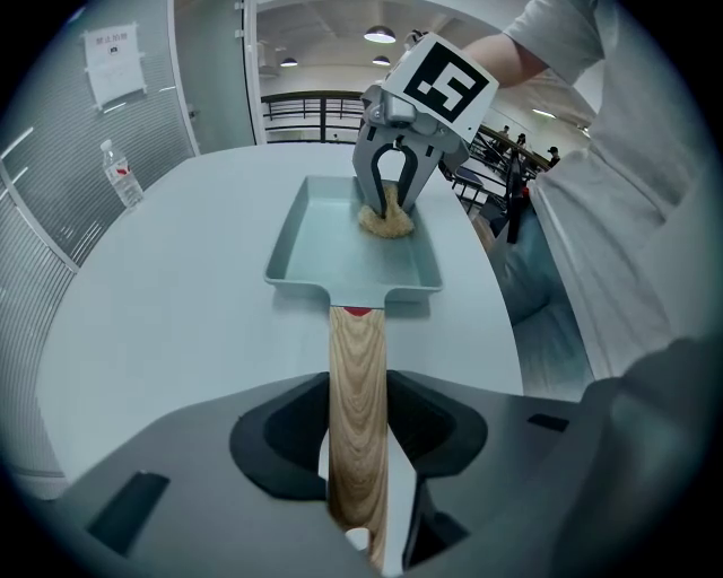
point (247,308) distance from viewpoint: 15.4 centimeters.
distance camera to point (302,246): 19.8 centimeters.
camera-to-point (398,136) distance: 13.7 centimeters.
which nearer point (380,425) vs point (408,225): Point (380,425).
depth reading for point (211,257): 18.1 centimeters.
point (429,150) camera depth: 14.6 centimeters.
